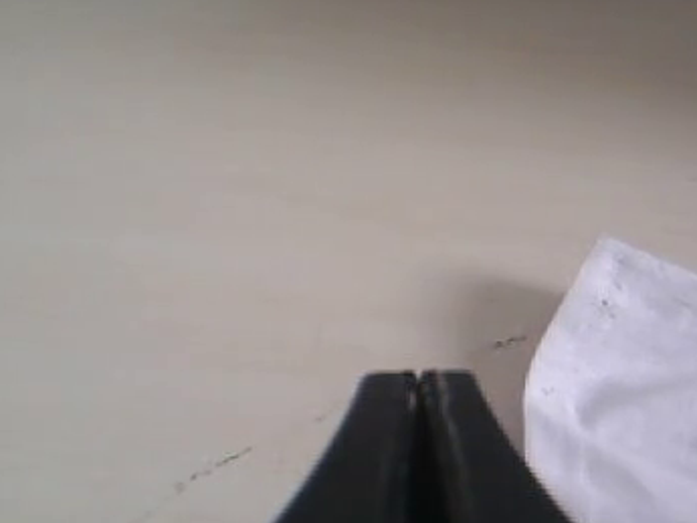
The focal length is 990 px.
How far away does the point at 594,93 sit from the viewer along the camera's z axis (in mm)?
531

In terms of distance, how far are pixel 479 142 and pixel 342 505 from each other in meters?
0.42

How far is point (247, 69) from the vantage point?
564mm

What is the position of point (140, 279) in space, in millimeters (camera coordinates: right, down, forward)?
(-86, 7, 419)

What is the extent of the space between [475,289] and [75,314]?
0.16 meters

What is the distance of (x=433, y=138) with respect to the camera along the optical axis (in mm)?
500

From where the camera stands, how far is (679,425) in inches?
13.63

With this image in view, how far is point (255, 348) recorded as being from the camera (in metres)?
0.39

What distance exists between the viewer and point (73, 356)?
0.39 m

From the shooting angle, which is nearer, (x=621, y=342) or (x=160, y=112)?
(x=621, y=342)

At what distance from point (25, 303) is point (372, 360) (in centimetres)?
14.3

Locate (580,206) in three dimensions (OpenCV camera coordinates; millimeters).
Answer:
(107, -25, 450)

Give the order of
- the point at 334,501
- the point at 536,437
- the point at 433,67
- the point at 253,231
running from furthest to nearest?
the point at 433,67 → the point at 253,231 → the point at 536,437 → the point at 334,501

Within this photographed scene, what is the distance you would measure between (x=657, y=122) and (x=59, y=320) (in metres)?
0.31

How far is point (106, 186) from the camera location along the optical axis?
47.3 centimetres

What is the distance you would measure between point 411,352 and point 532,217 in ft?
0.34

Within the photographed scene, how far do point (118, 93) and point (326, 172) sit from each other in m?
0.14

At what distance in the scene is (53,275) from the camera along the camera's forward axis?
42.4 centimetres

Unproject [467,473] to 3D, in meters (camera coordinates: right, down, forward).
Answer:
(0.011, 0.019, 0.092)

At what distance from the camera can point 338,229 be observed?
1.451 feet

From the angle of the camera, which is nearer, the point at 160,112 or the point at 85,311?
the point at 85,311

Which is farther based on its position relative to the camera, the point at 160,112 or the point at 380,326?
the point at 160,112

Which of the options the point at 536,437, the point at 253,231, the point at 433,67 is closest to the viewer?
the point at 536,437
